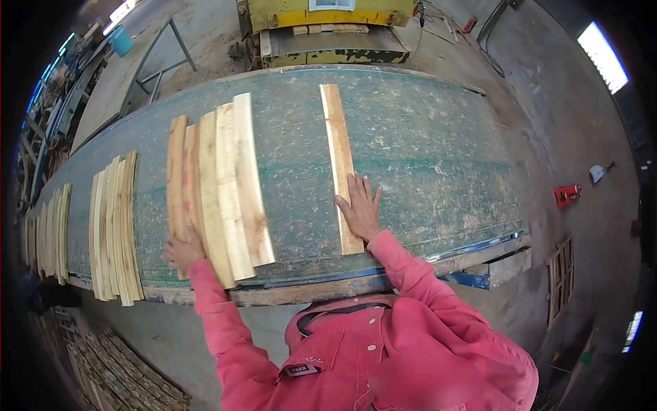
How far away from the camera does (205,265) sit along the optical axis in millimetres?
410

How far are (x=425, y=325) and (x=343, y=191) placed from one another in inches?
14.55

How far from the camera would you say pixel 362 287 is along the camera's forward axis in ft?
1.732

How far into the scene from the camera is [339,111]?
57.1 cm

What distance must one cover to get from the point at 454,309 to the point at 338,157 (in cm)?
44.4

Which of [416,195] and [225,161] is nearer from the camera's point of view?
[225,161]

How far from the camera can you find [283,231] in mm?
520

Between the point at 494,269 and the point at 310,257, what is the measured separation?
0.661 meters

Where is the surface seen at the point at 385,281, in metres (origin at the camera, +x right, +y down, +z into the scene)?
(0.139, 0.181, 0.540)

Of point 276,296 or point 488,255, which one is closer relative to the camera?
point 276,296

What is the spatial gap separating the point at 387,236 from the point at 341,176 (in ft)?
0.634

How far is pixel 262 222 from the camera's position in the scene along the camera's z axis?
0.492m

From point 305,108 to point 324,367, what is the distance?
63.8 centimetres

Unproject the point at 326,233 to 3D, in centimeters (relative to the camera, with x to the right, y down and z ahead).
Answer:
(-2.1, 4.7, 53.4)

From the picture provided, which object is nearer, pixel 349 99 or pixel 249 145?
pixel 249 145

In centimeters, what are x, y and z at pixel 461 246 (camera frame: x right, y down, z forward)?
(40.2, 10.1, 57.6)

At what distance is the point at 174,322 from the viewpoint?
38.93 inches

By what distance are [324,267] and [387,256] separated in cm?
16.2

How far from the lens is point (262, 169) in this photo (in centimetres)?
53.6

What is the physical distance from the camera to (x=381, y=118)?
2.012ft

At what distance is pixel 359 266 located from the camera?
53.0 centimetres
